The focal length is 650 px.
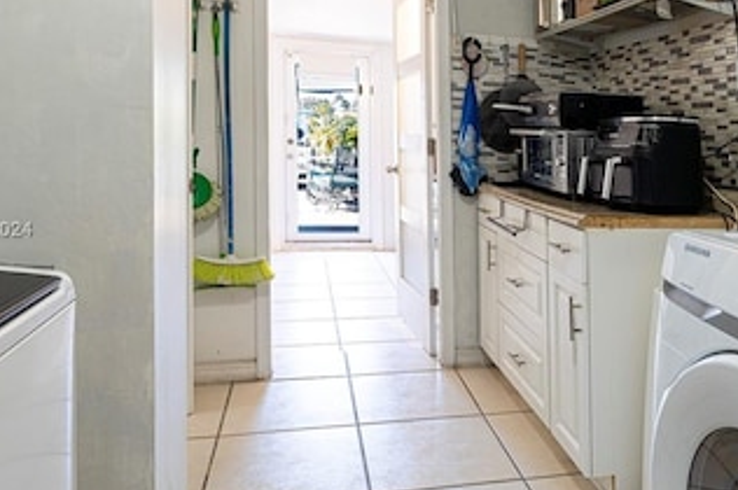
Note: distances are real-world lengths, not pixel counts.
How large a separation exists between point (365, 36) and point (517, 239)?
501 cm

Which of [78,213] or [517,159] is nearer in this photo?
[78,213]

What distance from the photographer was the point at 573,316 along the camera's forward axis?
1.91 m

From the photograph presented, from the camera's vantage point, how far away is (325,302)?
4721 millimetres

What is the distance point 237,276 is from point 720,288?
2413mm

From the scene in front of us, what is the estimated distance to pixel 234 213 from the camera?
304cm

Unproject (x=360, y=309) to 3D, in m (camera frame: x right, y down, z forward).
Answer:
(-0.02, 0.43, 4.46)

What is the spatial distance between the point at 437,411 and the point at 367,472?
543mm

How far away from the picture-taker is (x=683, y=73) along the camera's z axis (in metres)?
2.32

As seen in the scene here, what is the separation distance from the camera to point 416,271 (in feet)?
12.1

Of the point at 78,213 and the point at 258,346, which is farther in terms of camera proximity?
the point at 258,346

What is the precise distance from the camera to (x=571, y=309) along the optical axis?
1.93 m

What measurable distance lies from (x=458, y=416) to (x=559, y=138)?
1.16 m

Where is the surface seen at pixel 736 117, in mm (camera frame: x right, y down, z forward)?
(1240, -430, 2009)

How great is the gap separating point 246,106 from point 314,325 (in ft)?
5.16

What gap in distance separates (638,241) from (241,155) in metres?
1.84

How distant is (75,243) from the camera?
1.21m

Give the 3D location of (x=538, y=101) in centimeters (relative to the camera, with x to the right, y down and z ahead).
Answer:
(71, -60, 261)

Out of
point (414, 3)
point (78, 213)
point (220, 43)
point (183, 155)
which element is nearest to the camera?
point (78, 213)

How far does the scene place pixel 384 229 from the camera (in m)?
7.33

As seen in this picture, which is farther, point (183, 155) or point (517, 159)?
point (517, 159)

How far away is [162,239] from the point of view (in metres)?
1.32

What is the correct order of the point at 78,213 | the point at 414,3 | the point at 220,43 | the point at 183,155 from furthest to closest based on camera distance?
1. the point at 414,3
2. the point at 220,43
3. the point at 183,155
4. the point at 78,213
